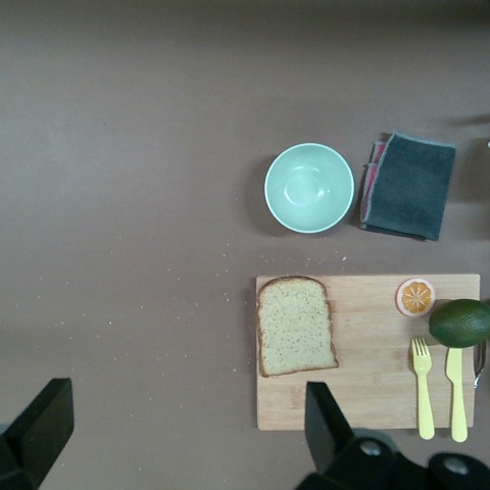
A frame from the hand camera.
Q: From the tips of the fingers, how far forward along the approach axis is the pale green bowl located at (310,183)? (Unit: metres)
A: About 0.413 metres
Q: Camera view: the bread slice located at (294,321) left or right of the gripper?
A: Right
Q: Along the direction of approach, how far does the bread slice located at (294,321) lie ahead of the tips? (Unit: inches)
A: About 16.1 inches
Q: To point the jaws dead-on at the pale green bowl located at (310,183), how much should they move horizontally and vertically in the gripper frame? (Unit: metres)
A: Right 0.146 metres / up 0.103 metres
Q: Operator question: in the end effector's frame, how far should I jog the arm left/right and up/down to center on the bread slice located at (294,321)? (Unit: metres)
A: Right 0.126 metres / down 0.098 metres
